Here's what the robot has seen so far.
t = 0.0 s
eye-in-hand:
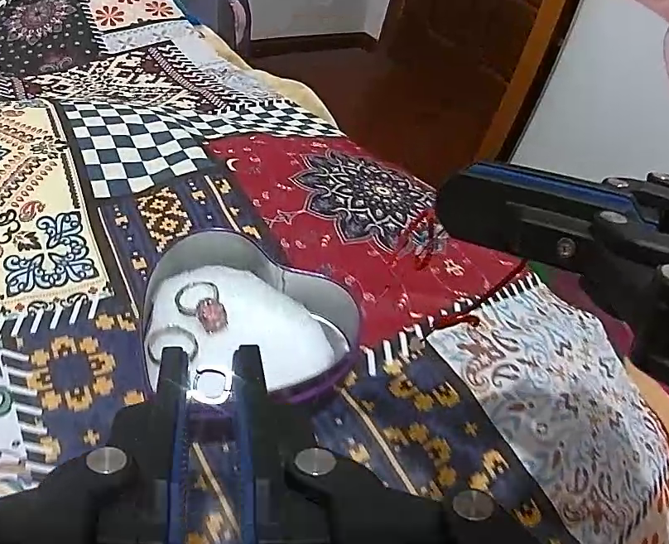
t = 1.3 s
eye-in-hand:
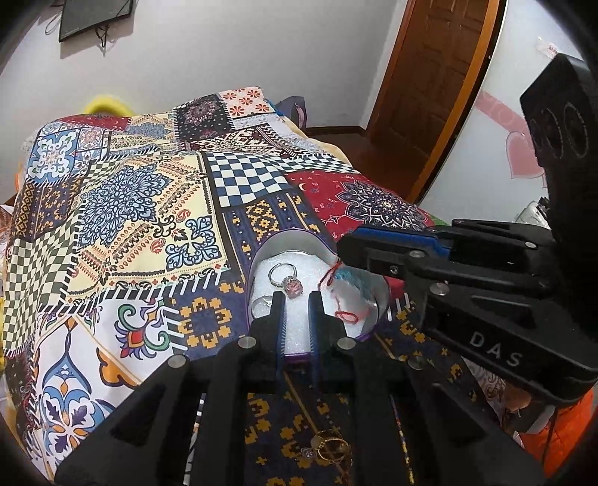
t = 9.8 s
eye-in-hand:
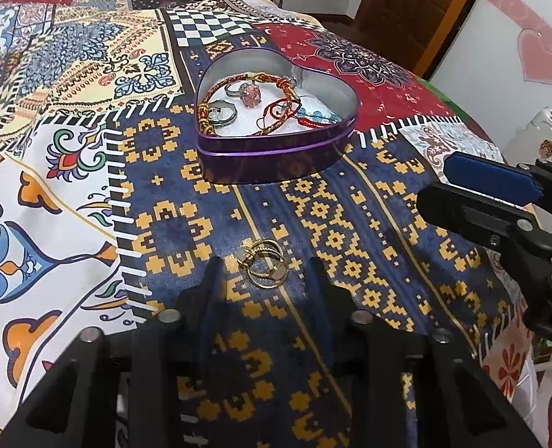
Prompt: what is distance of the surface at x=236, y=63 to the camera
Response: 6.4 in

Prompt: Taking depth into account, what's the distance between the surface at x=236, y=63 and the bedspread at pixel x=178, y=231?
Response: 4.8 in

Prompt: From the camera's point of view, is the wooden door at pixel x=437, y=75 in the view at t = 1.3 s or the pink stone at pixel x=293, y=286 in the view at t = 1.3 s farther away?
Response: the wooden door

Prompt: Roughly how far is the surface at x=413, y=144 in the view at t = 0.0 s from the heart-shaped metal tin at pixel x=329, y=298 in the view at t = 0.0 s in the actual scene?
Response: 62.6 in

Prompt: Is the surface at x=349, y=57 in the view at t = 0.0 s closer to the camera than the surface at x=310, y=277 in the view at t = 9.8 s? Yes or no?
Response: no

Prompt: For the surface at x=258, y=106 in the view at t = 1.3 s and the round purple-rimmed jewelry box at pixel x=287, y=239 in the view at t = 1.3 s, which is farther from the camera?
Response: the surface at x=258, y=106 in the view at t = 1.3 s

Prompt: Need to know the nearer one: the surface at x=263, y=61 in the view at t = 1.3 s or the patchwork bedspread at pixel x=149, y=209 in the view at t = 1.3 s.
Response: the patchwork bedspread at pixel x=149, y=209 in the view at t = 1.3 s

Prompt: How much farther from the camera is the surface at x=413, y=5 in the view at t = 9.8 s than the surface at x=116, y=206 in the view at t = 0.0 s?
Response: 33.2 in

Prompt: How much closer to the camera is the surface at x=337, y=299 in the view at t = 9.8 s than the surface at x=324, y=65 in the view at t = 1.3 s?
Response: 47.1 in

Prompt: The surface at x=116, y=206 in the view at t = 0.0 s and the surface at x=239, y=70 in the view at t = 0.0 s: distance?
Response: 13.6 in

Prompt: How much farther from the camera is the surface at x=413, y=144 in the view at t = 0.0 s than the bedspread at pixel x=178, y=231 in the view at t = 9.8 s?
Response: 63.2 in

